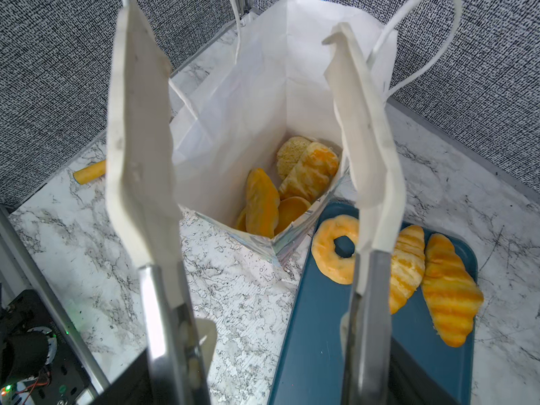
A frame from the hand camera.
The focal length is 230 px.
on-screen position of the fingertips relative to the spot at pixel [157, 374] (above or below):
above
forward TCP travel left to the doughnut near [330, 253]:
23 cm
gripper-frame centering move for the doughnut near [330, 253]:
right 9 cm, then down 16 cm
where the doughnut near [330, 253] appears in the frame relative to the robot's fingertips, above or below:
above
